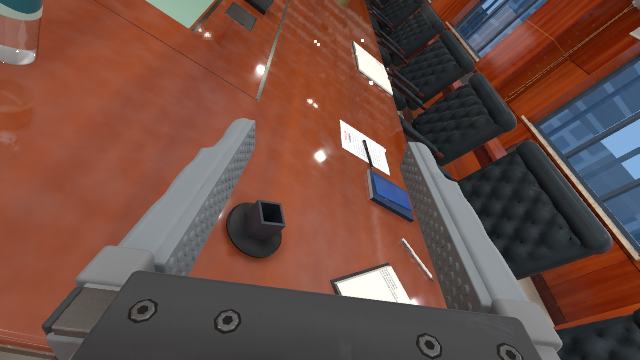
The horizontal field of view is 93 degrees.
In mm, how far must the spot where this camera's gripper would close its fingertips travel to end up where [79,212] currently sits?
402

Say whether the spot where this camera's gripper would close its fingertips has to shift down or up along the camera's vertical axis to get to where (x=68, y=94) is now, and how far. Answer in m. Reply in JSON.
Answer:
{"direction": "up", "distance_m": 0.117}

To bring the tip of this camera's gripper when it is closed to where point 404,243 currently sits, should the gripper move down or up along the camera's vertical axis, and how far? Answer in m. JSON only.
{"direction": "down", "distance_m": 0.192}

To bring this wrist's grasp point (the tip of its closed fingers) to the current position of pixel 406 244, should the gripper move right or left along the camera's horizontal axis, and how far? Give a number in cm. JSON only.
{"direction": "right", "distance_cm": 23.0}

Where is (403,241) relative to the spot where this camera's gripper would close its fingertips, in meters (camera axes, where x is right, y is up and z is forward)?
(0.222, -0.186, 0.666)

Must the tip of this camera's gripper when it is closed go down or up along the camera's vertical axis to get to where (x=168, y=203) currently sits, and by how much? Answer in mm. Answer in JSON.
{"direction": "down", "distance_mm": 27}

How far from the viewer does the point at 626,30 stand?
390.3 cm

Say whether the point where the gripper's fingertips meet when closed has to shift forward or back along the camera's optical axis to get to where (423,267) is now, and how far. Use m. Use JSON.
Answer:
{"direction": "forward", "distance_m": 0.656}

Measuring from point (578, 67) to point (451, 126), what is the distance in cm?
370.2

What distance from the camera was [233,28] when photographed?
953mm

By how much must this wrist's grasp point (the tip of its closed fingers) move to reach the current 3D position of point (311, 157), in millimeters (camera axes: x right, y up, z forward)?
(-28, 40, 641)

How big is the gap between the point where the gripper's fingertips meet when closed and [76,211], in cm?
40.3

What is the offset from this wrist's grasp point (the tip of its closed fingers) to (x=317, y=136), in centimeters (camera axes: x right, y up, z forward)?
(-1.3, 10.7, 72.3)

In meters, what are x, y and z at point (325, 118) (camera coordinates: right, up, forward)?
(0.018, 0.198, 0.986)

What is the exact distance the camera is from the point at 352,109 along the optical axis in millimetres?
1166

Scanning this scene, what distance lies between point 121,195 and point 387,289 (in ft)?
1.773

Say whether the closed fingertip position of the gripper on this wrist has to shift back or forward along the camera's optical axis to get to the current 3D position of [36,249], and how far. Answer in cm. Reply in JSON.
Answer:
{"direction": "forward", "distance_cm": 18.6}

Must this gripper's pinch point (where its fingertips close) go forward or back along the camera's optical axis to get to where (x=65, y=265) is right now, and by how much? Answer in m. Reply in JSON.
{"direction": "forward", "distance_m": 0.194}

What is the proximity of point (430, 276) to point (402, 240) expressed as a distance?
11.7 cm

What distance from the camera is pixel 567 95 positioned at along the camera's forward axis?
13.890ft
